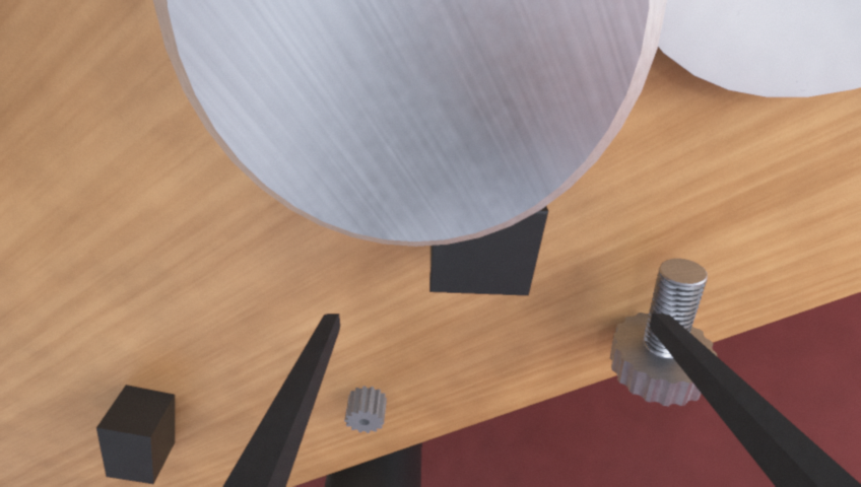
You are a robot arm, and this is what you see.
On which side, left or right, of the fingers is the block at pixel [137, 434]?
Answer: Left
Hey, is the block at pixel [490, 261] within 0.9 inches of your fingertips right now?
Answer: No
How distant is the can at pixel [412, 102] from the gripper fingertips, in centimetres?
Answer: 9.0 centimetres
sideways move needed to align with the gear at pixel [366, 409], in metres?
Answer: Left by 0.063 metres
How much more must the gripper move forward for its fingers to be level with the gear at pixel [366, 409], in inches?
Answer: 3.7 inches
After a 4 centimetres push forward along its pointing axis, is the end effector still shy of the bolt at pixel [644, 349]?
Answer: Yes
